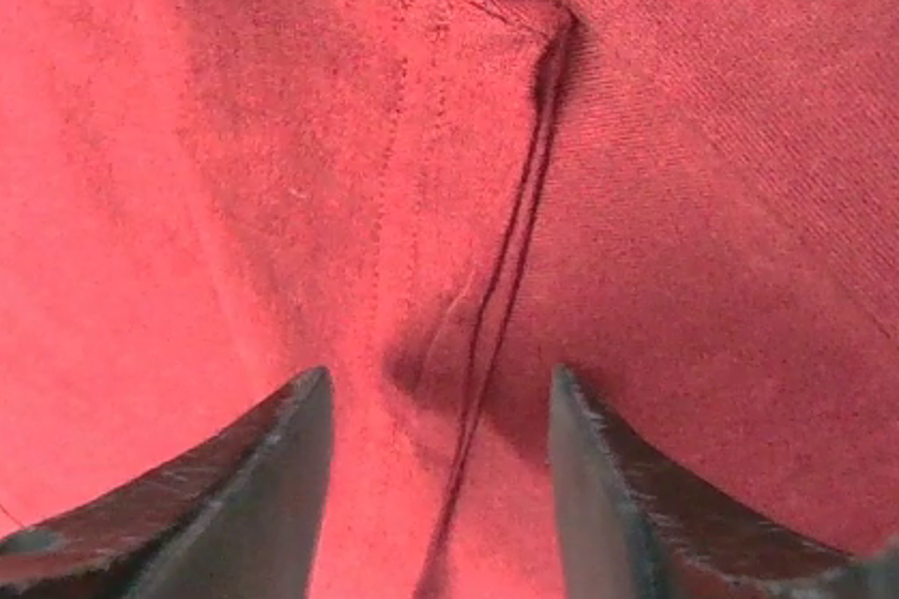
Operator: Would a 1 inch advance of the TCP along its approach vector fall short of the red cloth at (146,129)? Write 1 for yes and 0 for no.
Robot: 1
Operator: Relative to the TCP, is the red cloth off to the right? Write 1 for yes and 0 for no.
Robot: 0
